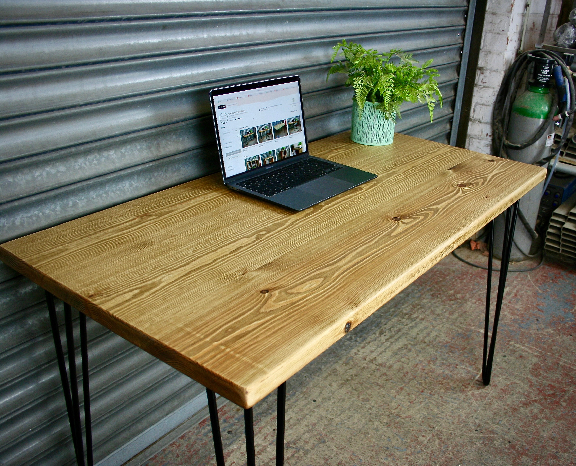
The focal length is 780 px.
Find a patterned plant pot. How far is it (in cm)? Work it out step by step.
Position in the image: (371, 126)
Edges: (352, 111), (392, 141)
Span in pixels = sqrt((392 - 352)**2 + (141 - 111)**2) = 50 px
Actual span ~ 13.9 cm
Distance from the camera = focal length * actual span / span in pixels = 780 * 13.9 / 50 = 216.8 cm
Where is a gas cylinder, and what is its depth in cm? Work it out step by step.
Position in the image: (533, 153)
Edges: (514, 260), (540, 58)
Span in pixels = sqrt((540 - 514)**2 + (260 - 58)**2) = 204 px
Actual span ~ 73.5 cm
Distance from the camera = focal length * actual span / span in pixels = 780 * 73.5 / 204 = 281.0 cm
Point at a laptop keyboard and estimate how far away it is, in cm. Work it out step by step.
Position in the image: (288, 177)
Edges: (238, 185), (340, 166)
Span in pixels = sqrt((340 - 238)**2 + (185 - 166)**2) = 104 px
Actual span ~ 25.4 cm
Distance from the camera = focal length * actual span / span in pixels = 780 * 25.4 / 104 = 190.5 cm
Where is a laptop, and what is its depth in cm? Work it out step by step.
Position in the image: (273, 146)
Edges: (216, 89), (326, 198)
Span in pixels = sqrt((326 - 216)**2 + (198 - 89)**2) = 155 px
Actual span ~ 38.0 cm
Distance from the camera = focal length * actual span / span in pixels = 780 * 38.0 / 155 = 191.2 cm
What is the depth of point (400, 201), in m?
1.831
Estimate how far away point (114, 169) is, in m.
1.809
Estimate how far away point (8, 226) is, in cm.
168.0
